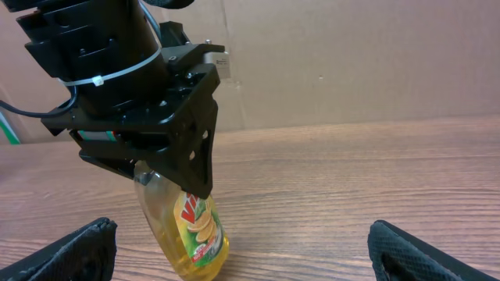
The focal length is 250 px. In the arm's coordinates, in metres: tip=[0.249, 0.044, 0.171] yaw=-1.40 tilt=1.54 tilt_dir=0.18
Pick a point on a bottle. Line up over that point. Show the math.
Bottle: pixel (181, 215)
Spot straight below the gripper: below the image
Error right in the image ≈ -0.062 m
Error up in the image ≈ 0.083 m
Image right, in the arm's axes = (cos(yaw), sin(yaw)) = (cos(-1.40), sin(-1.40)) = (0.170, -0.985)
Image up, in the arm's axes = (-sin(yaw), cos(yaw)) = (0.985, 0.170)
Move = error right · image right + error up · image up = -0.062 · (0.170, -0.985) + 0.083 · (0.985, 0.170) = (0.071, 0.075) m
Goal = tip + move = (0.249, 0.044) + (0.071, 0.075) = (0.320, 0.119) m
Length of the move = √(0.071² + 0.075²) = 0.103 m
Already lined up (within 0.02 m)? 0.103 ≥ 0.02, so no
